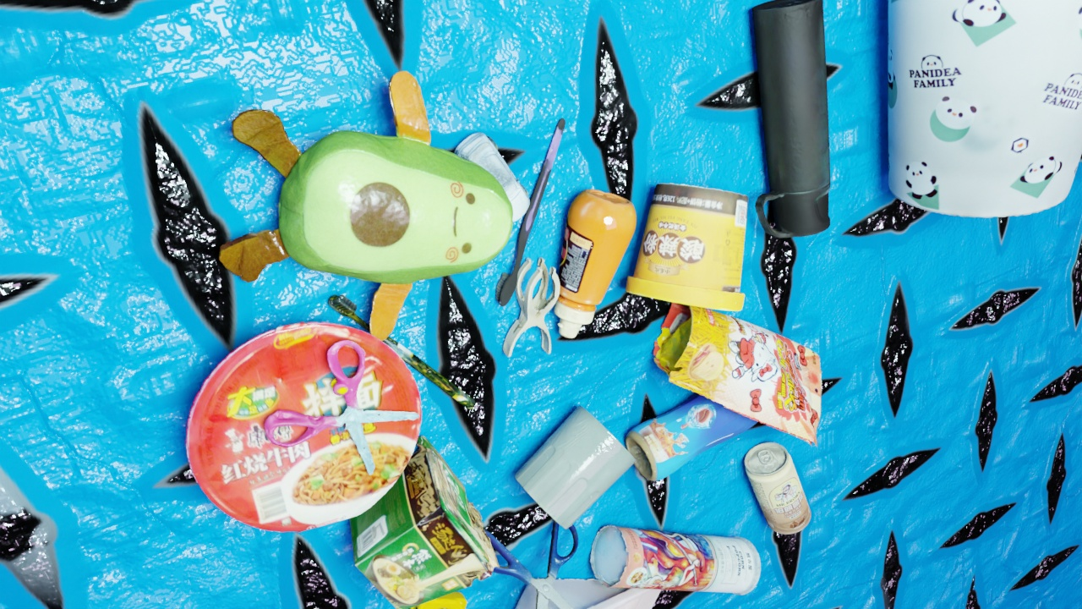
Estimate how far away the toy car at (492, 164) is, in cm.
70.7
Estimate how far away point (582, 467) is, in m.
0.789
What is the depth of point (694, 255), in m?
0.726
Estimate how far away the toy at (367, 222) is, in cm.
64.1
